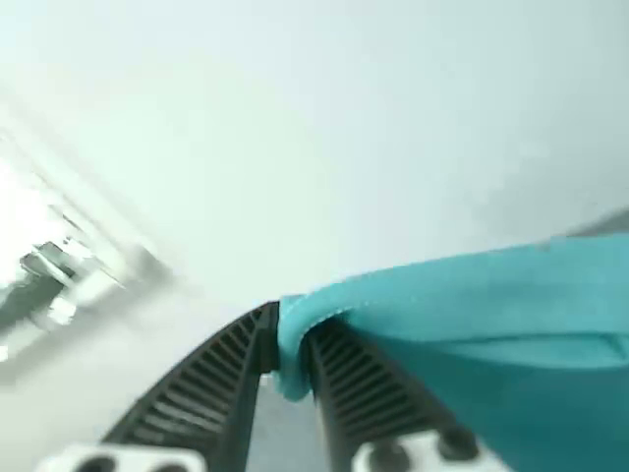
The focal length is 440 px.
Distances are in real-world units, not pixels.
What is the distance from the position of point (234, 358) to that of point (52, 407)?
64.7 cm

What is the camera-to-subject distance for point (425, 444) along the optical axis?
7.7 cm

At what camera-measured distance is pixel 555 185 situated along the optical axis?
0.523m

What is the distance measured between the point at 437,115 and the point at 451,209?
0.115 m

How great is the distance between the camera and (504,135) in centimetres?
49.4

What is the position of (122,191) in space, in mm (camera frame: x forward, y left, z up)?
(495, 212, 51)

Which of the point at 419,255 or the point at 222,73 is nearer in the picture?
the point at 222,73

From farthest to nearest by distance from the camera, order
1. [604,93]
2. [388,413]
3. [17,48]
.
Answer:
1. [604,93]
2. [17,48]
3. [388,413]

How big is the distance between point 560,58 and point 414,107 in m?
0.155

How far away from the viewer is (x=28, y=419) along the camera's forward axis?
62.1cm

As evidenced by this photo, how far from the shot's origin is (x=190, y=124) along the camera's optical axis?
471mm

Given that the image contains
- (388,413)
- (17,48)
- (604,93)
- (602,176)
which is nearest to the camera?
(388,413)

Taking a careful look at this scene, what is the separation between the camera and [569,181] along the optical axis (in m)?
0.522

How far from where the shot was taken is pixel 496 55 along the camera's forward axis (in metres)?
0.457

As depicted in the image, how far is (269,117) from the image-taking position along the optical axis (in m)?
0.475

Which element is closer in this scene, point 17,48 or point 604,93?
point 17,48

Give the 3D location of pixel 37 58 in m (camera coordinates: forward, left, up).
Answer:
(0.432, 0.268, 0.174)

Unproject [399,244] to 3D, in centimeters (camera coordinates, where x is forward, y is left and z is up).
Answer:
(54.8, -10.7, -0.9)

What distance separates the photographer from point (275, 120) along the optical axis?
0.476 m

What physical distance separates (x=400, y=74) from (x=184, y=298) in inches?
14.40

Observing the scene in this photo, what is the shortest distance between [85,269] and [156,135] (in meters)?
0.189

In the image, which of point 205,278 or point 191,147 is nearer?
point 191,147

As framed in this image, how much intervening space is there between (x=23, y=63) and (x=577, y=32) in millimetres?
552
